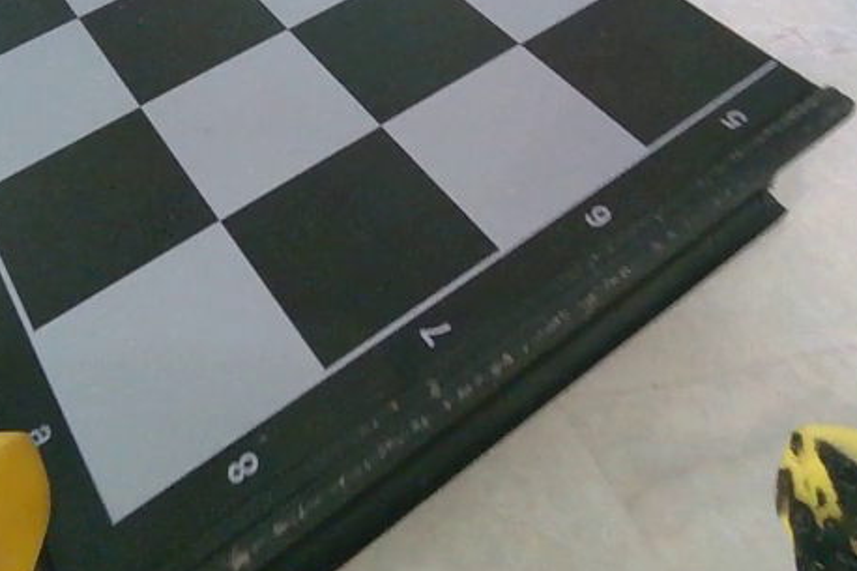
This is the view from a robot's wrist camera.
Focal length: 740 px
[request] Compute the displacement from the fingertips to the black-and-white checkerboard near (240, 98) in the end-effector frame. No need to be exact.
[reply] 1 inch left; 1 inch up; 4 inches forward
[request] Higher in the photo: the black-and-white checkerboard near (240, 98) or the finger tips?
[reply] the black-and-white checkerboard near (240, 98)
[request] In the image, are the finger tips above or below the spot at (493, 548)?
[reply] above
